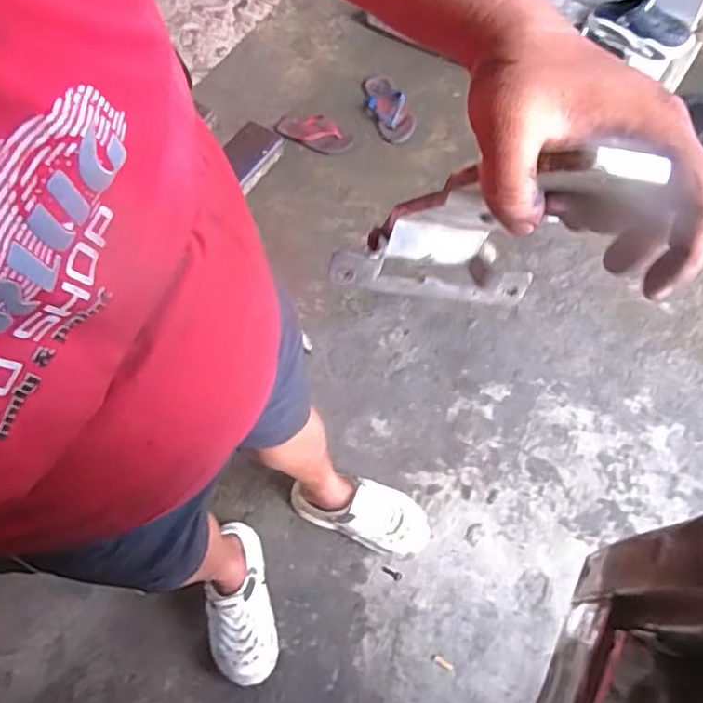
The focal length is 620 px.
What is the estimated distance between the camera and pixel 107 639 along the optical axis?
4.343ft

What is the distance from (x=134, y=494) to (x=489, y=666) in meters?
1.078

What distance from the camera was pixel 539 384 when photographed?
1.470 m

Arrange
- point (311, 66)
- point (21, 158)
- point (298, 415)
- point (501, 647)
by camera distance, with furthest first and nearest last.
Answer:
point (311, 66) > point (501, 647) > point (298, 415) > point (21, 158)

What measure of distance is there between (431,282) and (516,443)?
1.027 metres

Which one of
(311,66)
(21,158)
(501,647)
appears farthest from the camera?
(311,66)

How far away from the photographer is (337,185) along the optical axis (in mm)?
1741

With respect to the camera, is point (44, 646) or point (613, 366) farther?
point (613, 366)

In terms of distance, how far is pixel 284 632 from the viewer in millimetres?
1287

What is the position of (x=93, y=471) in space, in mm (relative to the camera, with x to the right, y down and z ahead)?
(-146, 68, 354)

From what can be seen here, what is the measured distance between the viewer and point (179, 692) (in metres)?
1.268

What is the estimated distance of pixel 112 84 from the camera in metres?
0.237

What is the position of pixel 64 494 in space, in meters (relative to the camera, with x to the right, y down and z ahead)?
(-0.161, 0.080, 0.350)

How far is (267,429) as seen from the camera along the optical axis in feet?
2.798

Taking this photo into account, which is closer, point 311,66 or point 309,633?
point 309,633

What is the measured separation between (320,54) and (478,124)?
1825 millimetres

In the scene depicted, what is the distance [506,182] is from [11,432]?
0.252 m

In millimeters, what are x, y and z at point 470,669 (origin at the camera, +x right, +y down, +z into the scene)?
(235, 622, 1238)

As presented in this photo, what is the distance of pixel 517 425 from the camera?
56.55 inches

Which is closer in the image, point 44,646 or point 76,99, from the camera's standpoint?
point 76,99

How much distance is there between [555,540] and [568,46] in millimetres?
1227

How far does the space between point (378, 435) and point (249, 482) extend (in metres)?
0.312

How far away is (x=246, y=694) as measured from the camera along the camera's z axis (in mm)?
1255
